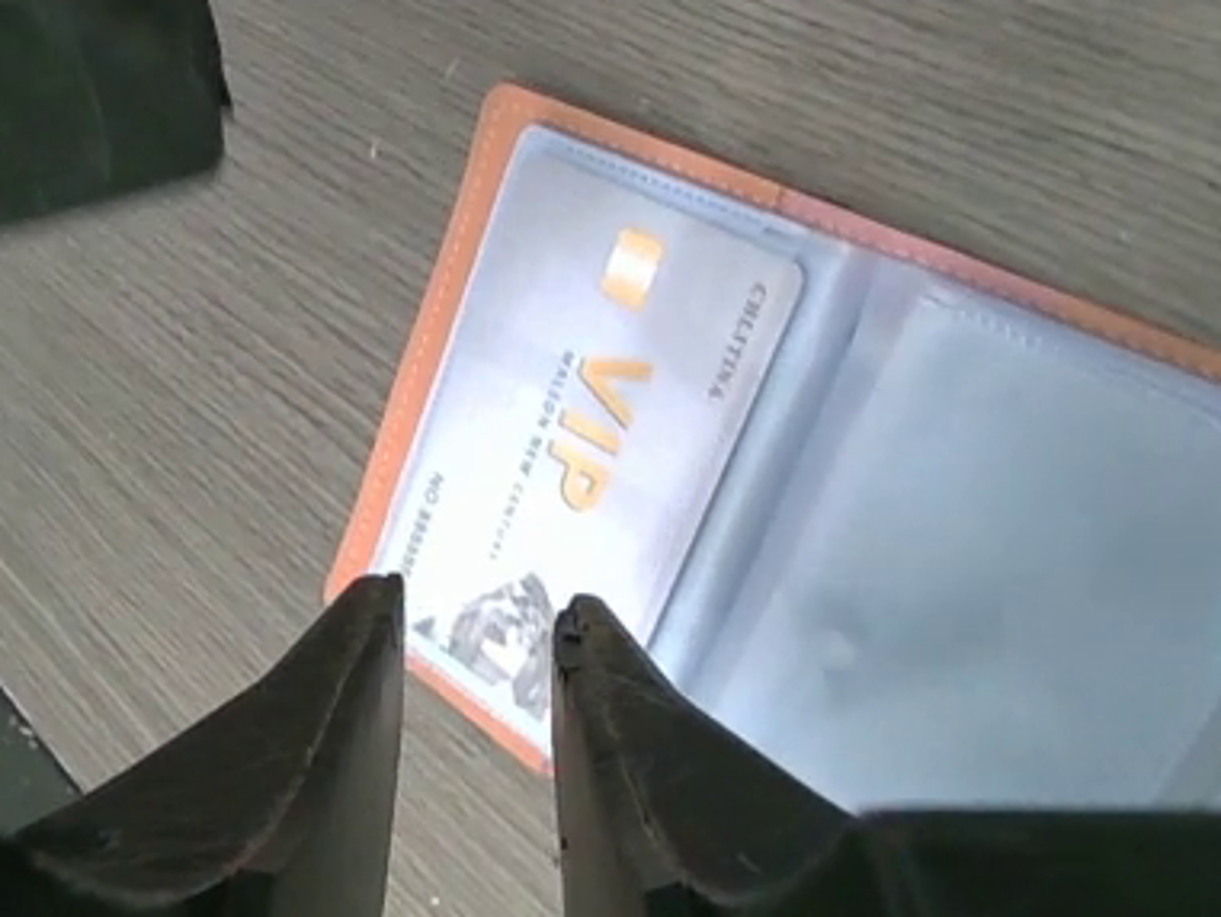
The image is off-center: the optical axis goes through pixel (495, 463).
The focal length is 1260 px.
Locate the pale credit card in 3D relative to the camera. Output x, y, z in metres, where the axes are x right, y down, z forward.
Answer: [0.020, -0.023, 0.198]
